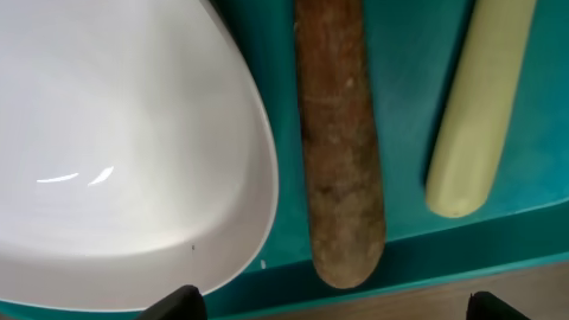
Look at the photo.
Prompt: If you covered the half of the photo that doesn't show the part of the pale round plate at pixel (117, 164), which half would stay visible, right or left?
Response: left

Prompt: Is a small leftward camera yaw a good way to centre the pale round plate at pixel (117, 164)?
Response: yes

